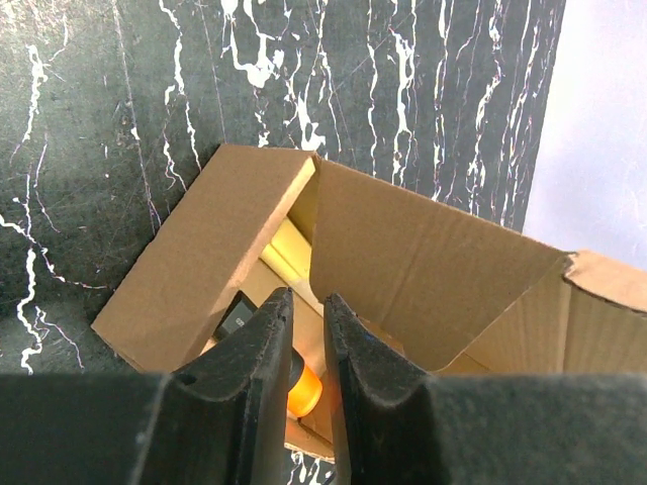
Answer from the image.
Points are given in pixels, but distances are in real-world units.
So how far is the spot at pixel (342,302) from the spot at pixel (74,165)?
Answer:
9.9 cm
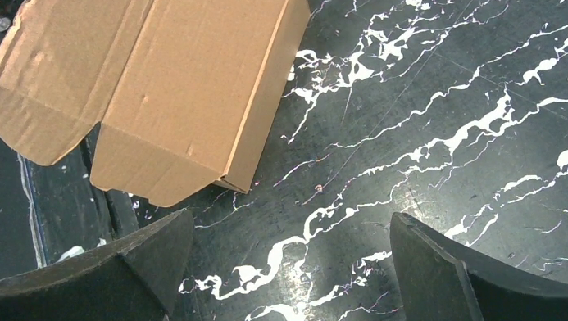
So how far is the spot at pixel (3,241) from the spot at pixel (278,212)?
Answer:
28.6 cm
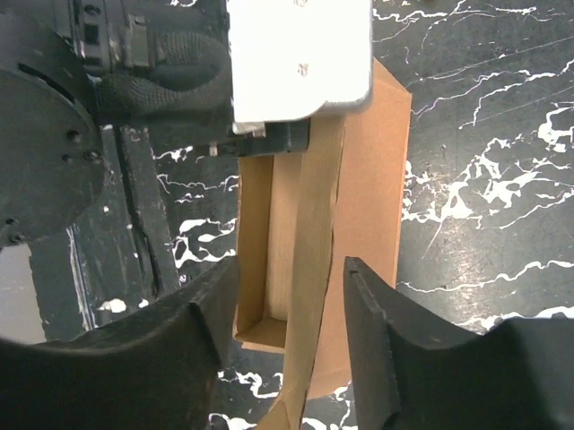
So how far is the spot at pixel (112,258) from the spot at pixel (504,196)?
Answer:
34.2 cm
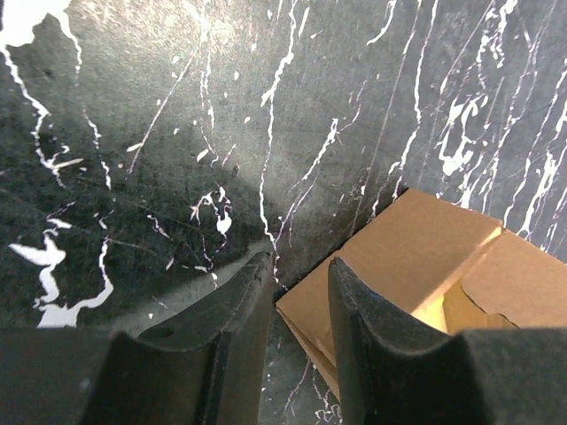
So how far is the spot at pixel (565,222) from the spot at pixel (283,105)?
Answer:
33.9 cm
